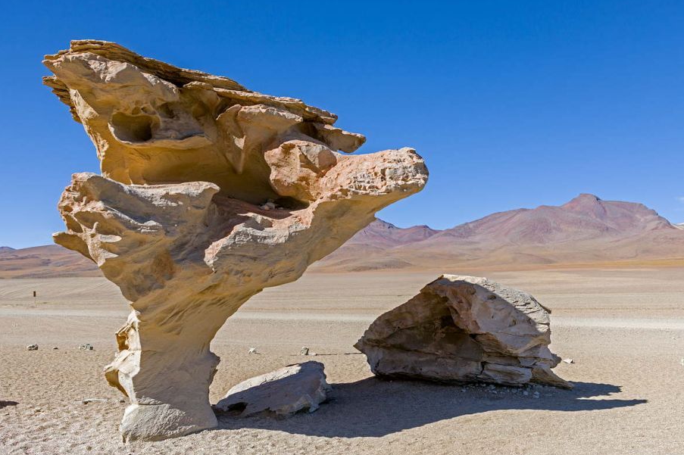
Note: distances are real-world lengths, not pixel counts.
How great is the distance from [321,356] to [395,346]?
202 inches

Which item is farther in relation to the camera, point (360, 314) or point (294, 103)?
point (360, 314)

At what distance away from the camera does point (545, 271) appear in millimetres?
70883

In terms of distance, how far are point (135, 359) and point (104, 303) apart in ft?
116

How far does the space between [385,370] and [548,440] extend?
15.4 feet

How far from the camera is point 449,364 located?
1187 centimetres

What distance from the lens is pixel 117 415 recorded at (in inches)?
401

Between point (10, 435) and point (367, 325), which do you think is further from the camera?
point (367, 325)

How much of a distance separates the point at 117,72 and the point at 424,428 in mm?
8000

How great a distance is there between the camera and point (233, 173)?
11.3m

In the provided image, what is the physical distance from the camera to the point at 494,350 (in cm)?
1148

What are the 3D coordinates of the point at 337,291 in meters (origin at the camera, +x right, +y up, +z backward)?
(-0.40, -5.78, -47.15)

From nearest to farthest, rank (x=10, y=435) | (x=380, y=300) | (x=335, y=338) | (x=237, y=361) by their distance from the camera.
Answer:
(x=10, y=435) < (x=237, y=361) < (x=335, y=338) < (x=380, y=300)

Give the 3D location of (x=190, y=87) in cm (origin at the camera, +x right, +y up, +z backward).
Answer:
(-285, 264, -999)

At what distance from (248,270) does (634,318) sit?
71.9ft

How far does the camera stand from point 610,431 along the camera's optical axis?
28.8ft

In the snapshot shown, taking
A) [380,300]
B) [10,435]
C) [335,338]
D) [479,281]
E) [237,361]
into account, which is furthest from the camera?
[380,300]

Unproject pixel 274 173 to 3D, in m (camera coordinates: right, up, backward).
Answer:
(-1.32, 1.06, -10.37)

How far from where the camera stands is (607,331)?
2057cm

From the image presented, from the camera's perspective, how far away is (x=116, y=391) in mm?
12485

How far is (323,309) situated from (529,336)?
2276 centimetres

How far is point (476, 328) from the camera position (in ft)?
36.7

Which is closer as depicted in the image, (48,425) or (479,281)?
(48,425)
